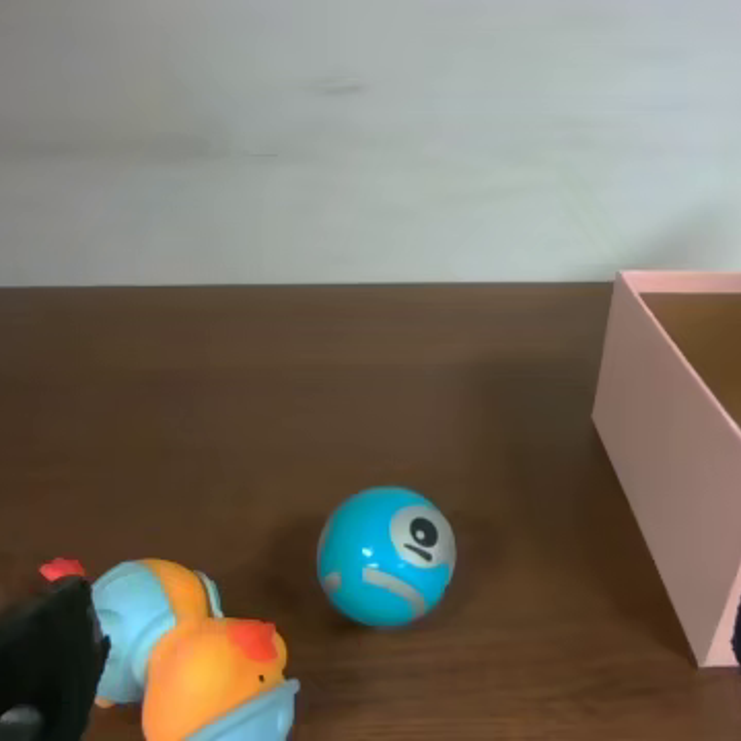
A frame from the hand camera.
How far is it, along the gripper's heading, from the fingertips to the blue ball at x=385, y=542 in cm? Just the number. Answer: 13.4
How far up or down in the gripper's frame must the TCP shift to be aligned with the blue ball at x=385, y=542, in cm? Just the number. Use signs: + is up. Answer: -10.2
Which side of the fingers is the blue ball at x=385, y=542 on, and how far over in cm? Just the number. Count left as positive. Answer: 1.5
